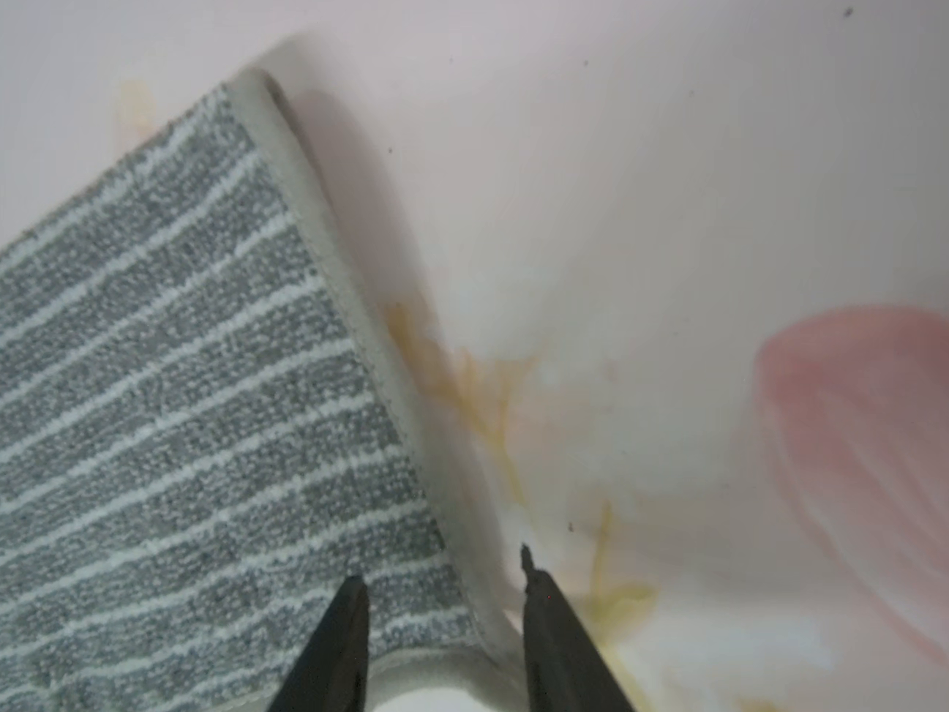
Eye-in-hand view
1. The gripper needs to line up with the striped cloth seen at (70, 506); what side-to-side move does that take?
100 millimetres to the left.
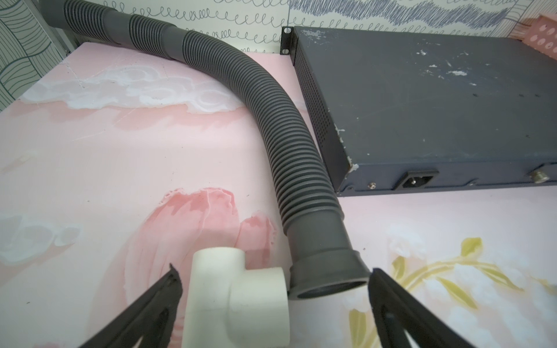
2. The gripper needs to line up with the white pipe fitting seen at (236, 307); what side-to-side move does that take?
21 millimetres to the left.
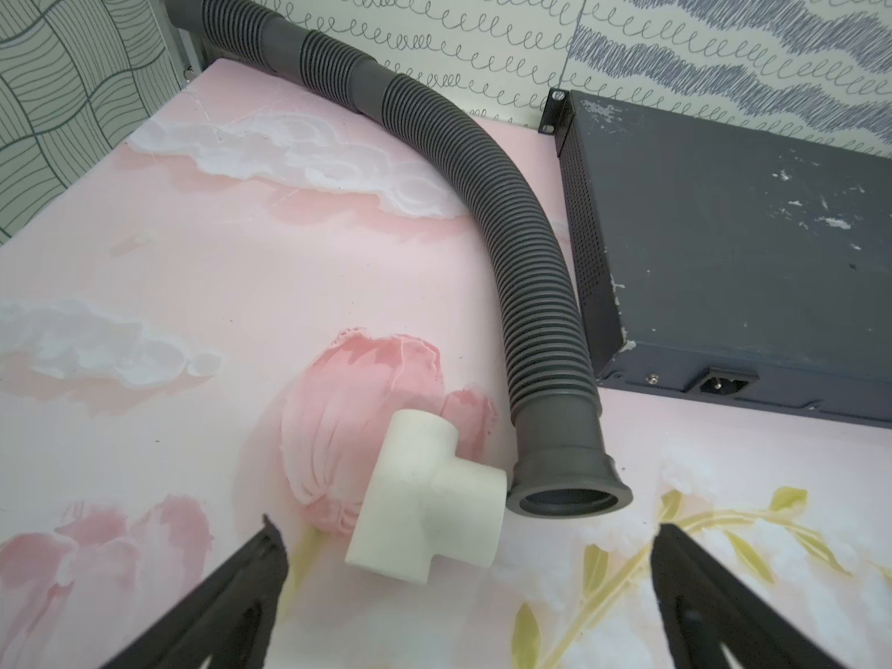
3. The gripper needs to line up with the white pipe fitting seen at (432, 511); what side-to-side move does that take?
15 millimetres to the left.
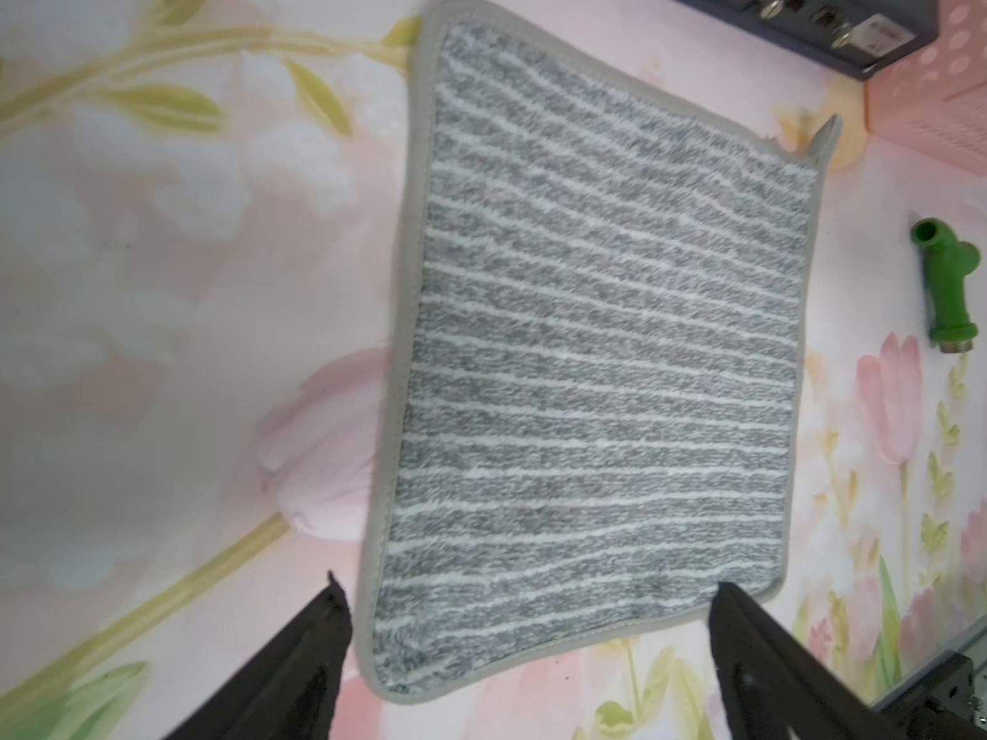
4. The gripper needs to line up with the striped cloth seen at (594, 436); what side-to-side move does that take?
30 millimetres to the right.
